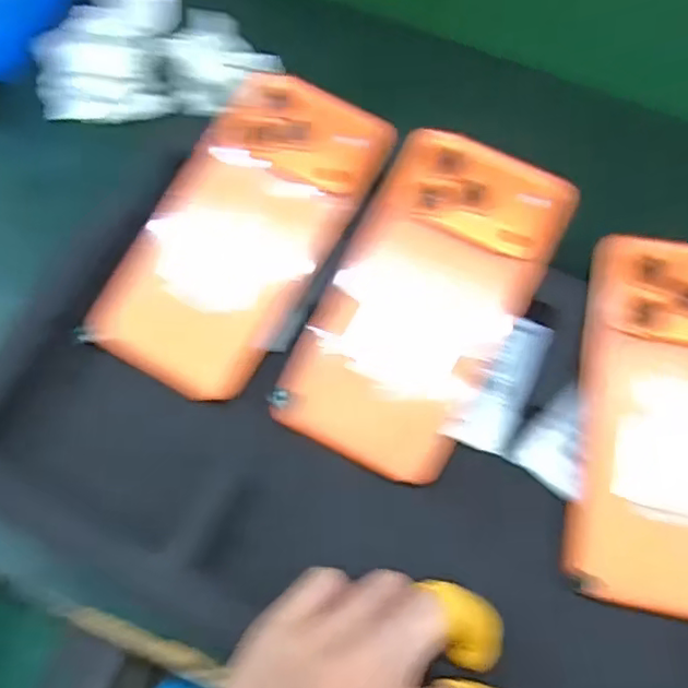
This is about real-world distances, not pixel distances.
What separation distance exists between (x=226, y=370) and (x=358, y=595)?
0.396ft

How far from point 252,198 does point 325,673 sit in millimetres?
215

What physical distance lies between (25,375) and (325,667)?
0.196 metres

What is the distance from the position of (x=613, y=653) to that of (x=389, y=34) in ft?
1.154

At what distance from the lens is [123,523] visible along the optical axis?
291mm

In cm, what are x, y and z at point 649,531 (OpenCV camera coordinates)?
(13.2, 8.1, 29.0)

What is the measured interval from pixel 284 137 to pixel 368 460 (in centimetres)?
16.6

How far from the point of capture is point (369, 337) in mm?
317

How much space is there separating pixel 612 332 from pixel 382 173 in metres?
0.133

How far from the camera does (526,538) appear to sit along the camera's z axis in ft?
1.009

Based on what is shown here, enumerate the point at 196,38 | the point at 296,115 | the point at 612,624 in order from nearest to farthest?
1. the point at 612,624
2. the point at 296,115
3. the point at 196,38

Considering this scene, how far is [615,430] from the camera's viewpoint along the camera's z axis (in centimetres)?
30.3

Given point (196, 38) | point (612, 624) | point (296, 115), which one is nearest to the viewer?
point (612, 624)

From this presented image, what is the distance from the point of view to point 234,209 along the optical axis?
0.331m

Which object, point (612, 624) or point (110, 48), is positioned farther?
point (110, 48)

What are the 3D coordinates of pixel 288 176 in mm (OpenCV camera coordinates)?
(-27, -84, 333)

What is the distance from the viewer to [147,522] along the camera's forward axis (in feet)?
0.944

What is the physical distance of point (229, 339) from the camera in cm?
32.2

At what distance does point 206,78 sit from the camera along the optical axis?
0.396 m

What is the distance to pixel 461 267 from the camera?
1.043 ft

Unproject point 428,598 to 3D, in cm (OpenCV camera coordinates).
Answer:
(3.0, 9.2, 24.0)

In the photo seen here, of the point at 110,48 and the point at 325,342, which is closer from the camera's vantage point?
the point at 325,342

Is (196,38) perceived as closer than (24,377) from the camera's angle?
No
